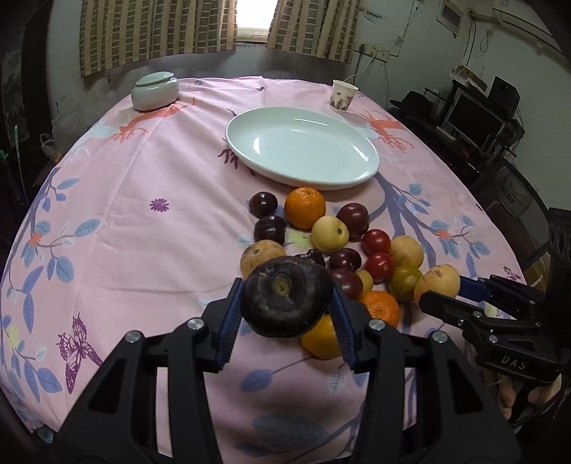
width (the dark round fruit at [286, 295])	4.3 cm.
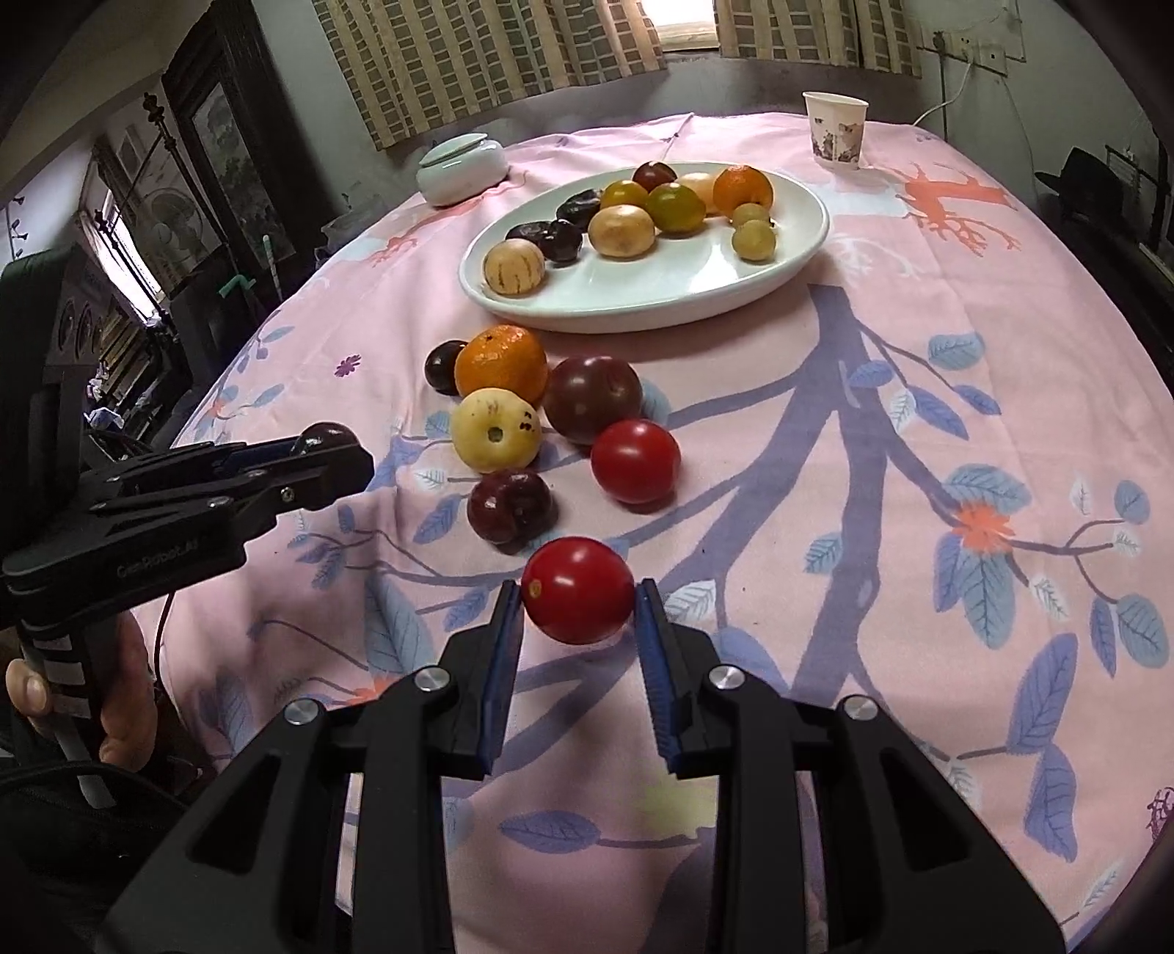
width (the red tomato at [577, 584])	3.0 cm.
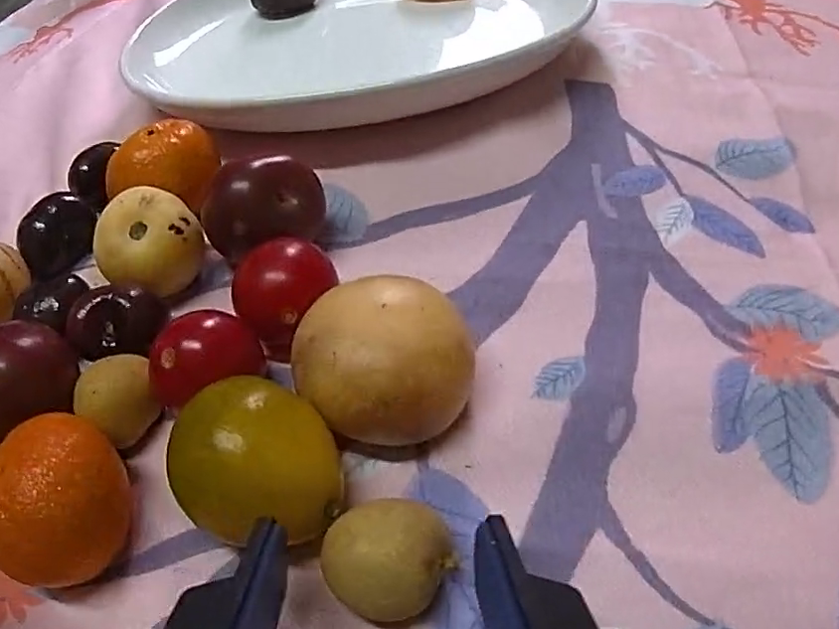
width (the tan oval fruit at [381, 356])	4.5 cm.
